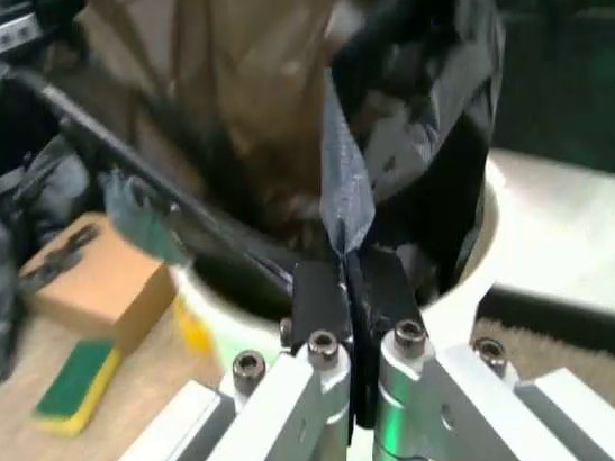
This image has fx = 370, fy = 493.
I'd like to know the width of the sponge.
It's about 7.2 cm across.
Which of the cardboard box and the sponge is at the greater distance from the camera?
The cardboard box is the farther one.
